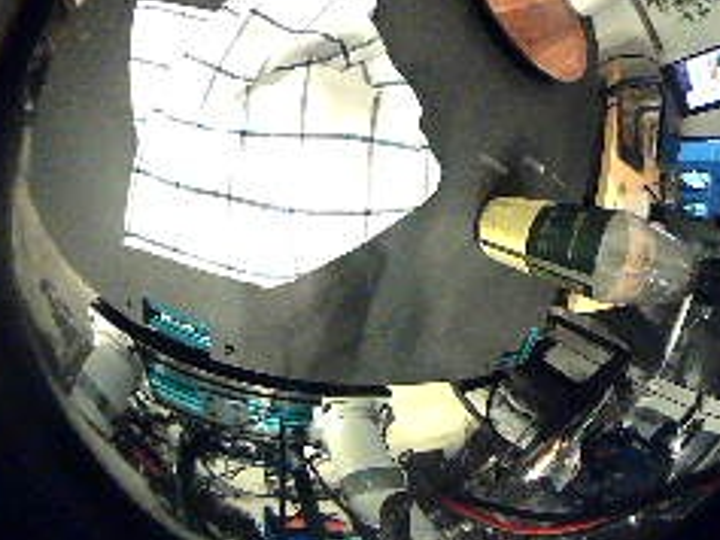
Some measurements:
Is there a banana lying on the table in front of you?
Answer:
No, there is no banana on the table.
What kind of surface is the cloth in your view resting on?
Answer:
It is resting on a dark grey tabletop.
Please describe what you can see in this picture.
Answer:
A white cloth with a dark grid pattern lies on a dark grey table, with a yellow, dark and clear cylindrical object to its right, part of a reddish-brown round object at the top, and cluttered equipment and cables beyond the table's edge.
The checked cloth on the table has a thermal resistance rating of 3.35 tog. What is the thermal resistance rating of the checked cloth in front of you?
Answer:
The checked cloth has a thermal resistance rating of 3.35 tog.
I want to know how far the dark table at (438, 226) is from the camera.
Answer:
24.3 centimetres
